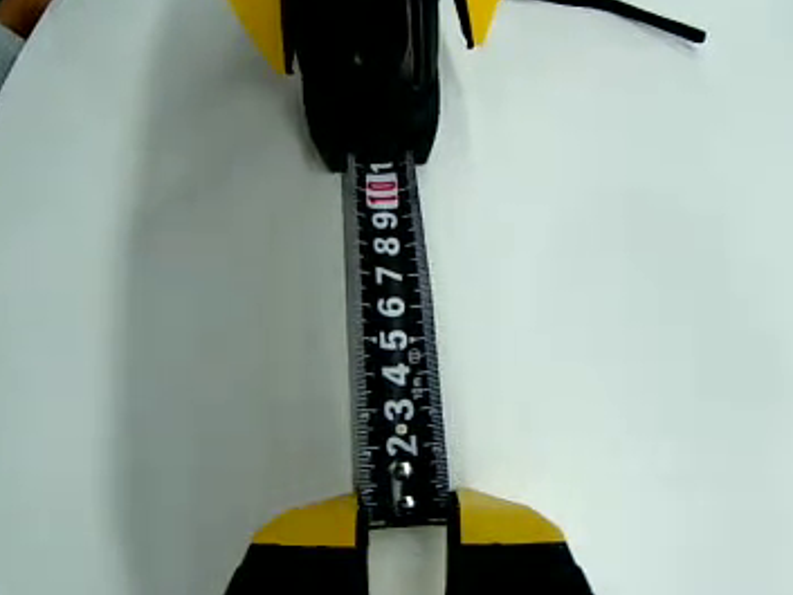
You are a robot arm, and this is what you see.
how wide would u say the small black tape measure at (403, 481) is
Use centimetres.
2.3

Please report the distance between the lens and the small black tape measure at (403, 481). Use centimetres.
11.3

